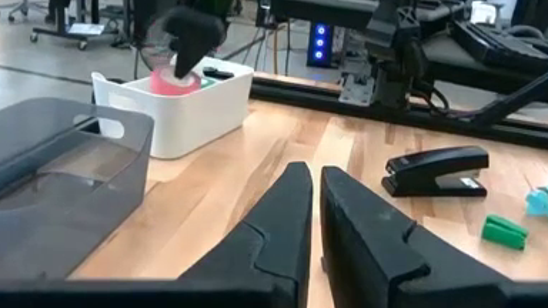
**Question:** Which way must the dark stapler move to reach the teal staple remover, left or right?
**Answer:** right

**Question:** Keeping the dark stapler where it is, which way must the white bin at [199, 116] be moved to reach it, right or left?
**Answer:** right

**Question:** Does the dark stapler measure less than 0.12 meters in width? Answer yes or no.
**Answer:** yes

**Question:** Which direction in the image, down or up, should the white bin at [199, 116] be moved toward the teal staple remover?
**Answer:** down

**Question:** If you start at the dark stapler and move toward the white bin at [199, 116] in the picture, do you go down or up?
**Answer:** up

